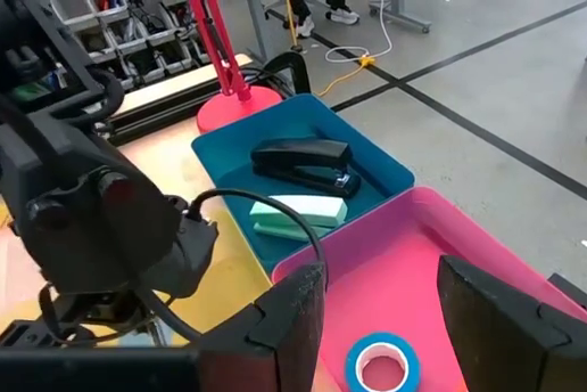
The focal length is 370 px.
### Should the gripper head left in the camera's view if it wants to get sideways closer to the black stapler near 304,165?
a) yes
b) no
a

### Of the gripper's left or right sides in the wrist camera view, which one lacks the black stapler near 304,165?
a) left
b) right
b

